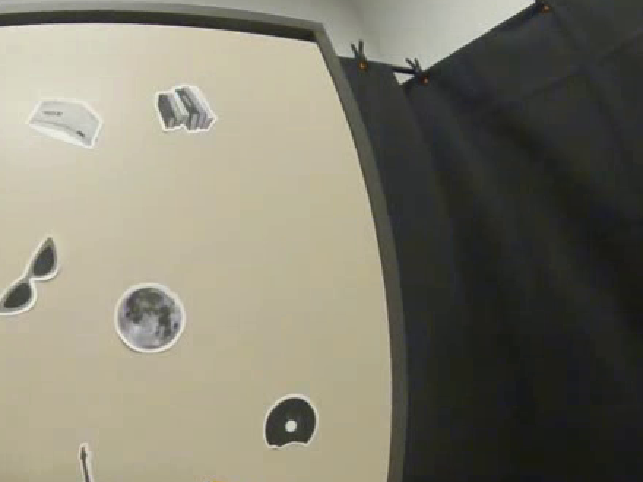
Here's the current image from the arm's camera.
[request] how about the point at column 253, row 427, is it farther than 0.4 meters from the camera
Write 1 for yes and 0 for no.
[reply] 0
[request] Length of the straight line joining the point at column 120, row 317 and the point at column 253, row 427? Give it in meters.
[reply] About 0.118 meters.
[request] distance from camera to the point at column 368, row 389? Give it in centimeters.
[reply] About 33.6 centimeters.
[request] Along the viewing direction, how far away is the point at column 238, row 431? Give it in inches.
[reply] About 10.9 inches.
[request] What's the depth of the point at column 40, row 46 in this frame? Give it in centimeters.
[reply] About 27.9 centimeters.
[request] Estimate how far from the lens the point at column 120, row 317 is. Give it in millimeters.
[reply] About 256 millimeters.
